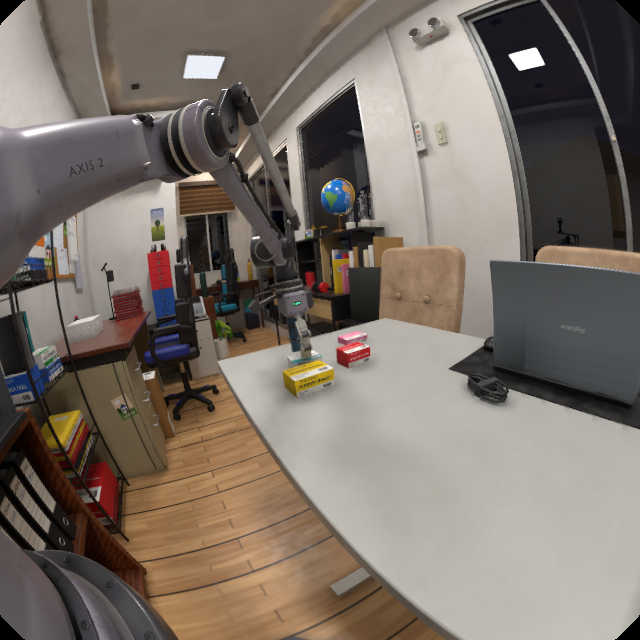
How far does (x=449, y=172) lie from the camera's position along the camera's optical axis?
1170 mm

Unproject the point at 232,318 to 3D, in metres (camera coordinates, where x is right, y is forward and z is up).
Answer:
(-1.534, 4.429, 0.026)

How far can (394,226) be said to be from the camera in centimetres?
162.6

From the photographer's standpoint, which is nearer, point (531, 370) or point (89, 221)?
point (531, 370)

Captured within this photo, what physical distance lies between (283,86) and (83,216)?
2480 millimetres

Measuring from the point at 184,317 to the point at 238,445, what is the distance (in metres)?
0.93

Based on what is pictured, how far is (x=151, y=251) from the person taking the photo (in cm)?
213.0

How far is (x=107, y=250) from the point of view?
2039 mm

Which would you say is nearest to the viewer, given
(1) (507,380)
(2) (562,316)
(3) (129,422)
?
(2) (562,316)

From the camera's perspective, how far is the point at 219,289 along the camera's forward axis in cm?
384.7

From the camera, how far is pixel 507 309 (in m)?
0.41

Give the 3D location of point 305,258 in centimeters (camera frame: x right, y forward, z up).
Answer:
(-14.1, 250.0, 59.8)

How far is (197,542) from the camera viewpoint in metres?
0.74

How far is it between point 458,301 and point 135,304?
217.7 centimetres

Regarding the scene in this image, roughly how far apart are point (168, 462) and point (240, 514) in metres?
0.64

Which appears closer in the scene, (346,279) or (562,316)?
(562,316)

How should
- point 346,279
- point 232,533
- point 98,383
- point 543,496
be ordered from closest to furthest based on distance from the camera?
point 543,496
point 232,533
point 98,383
point 346,279

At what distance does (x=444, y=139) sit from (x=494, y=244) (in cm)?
65.7

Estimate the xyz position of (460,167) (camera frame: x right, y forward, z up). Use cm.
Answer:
(75.4, 110.3, 81.9)

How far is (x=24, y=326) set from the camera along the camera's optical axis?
49.5 cm

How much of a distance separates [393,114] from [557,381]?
179.1cm

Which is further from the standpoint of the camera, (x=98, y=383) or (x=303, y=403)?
(x=98, y=383)

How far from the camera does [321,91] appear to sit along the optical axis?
1845 mm
